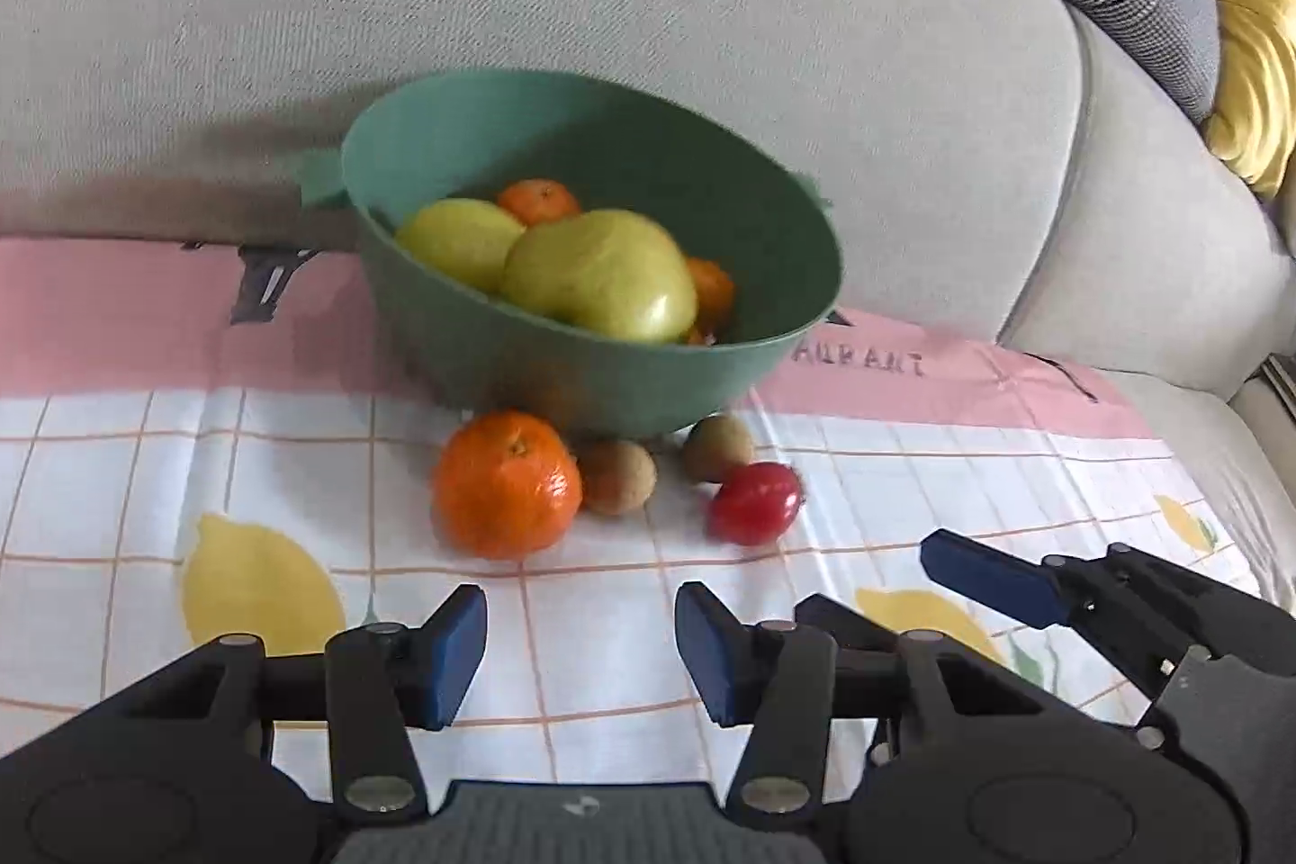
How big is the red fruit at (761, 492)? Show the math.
True size ≈ 3.3 cm
Opposite edges: (734, 544), (778, 462)
Apparent size = √((778 − 734)² + (544 − 462)²) = 93 px
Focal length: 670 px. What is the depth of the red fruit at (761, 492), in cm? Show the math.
Distance = focal length × true size ÷ apparent size = 670 × 3.3 ÷ 93 = 23.8 cm
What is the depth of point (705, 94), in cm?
31.8
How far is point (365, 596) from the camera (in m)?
0.193
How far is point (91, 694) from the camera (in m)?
0.145
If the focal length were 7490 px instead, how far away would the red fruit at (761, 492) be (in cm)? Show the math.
Distance = focal length × true size ÷ apparent size = 7490 × 3.3 ÷ 93 = 265.8 cm
